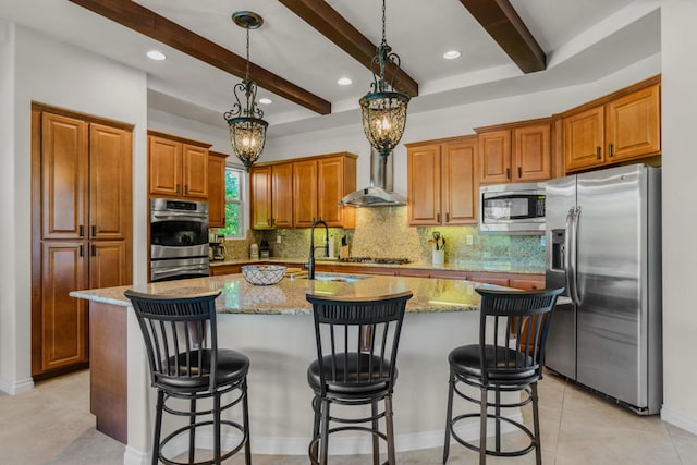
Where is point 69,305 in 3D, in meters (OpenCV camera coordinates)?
(-2.41, 0.63, 3.62)

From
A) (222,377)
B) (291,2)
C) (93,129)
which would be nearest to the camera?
(222,377)

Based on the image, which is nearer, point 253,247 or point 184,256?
point 184,256

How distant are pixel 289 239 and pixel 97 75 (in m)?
3.42

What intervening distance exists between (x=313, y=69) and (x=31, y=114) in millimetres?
2446

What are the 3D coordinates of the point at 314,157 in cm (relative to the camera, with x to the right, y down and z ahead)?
(-48, -105, 587)

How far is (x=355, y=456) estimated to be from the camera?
7.68 ft

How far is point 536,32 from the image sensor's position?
11.3 ft

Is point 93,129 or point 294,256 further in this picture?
point 294,256

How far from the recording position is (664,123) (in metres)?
2.81

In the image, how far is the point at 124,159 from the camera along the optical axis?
404cm

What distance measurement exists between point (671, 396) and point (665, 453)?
1.74 feet

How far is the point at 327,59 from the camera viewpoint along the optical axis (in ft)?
13.0

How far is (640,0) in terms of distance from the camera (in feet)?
9.64

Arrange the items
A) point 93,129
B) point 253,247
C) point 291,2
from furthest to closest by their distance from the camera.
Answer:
point 253,247 > point 93,129 > point 291,2

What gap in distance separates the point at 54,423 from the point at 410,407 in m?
2.32

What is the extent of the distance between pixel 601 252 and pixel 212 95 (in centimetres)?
427

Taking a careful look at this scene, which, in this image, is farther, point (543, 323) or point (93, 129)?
point (93, 129)

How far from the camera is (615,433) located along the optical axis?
8.58 ft

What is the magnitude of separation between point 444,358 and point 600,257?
5.23 ft

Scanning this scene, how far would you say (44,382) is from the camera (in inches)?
136

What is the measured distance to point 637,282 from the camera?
114 inches

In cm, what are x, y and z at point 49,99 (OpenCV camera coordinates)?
(-248, -110, 347)
